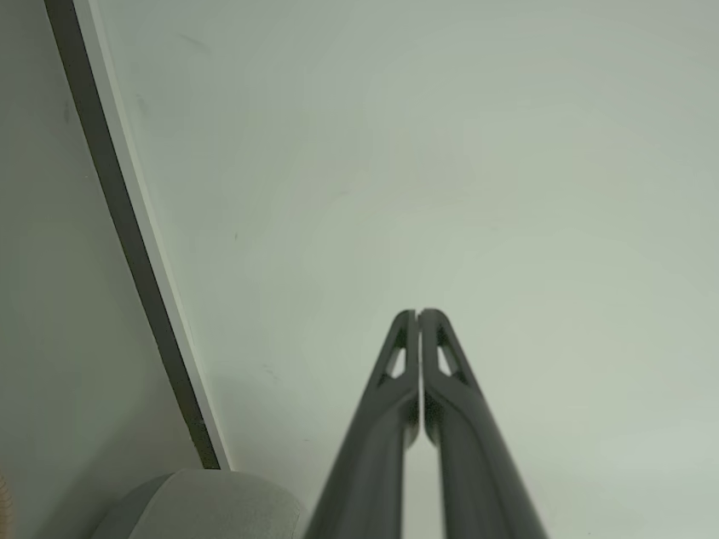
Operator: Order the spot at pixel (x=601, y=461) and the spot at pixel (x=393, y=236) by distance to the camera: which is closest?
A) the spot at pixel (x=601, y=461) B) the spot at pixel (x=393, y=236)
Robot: B) the spot at pixel (x=393, y=236)
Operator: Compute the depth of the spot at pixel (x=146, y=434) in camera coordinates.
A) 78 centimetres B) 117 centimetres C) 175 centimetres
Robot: A) 78 centimetres
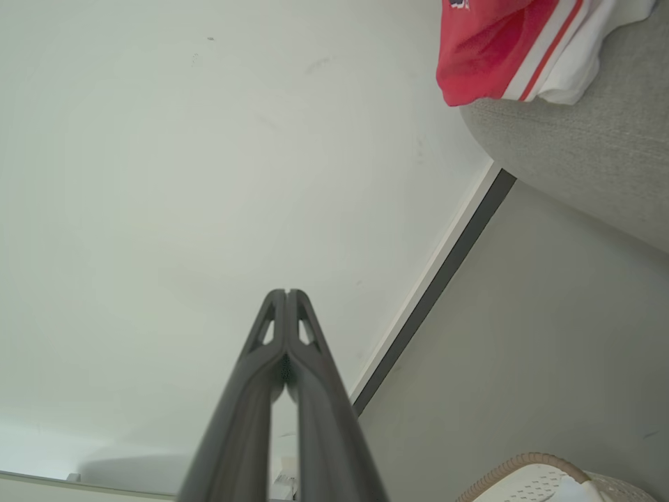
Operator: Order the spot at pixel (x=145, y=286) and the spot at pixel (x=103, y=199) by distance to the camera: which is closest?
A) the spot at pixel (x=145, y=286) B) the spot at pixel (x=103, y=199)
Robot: B) the spot at pixel (x=103, y=199)
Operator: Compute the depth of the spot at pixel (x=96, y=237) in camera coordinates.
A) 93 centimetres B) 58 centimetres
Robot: B) 58 centimetres
